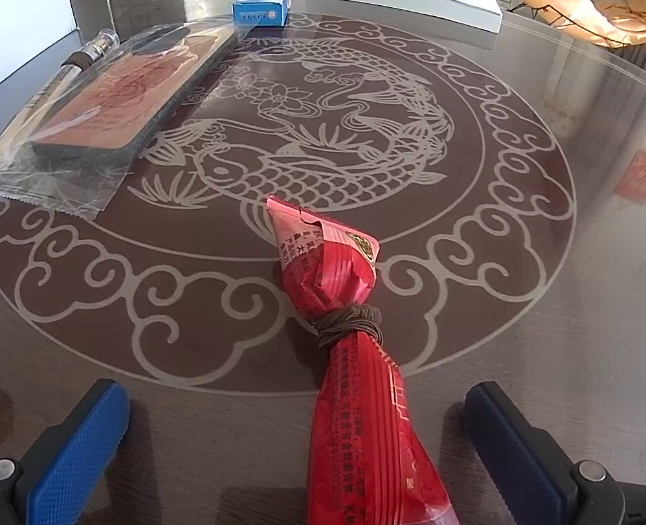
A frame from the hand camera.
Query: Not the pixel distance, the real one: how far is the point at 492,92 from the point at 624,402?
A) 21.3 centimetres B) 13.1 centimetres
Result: A)
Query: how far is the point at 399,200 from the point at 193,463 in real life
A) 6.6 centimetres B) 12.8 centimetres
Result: B)
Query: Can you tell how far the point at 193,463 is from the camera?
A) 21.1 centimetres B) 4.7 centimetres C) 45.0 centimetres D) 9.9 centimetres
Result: D)
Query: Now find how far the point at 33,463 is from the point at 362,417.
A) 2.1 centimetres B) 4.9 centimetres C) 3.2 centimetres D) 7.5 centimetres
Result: D)
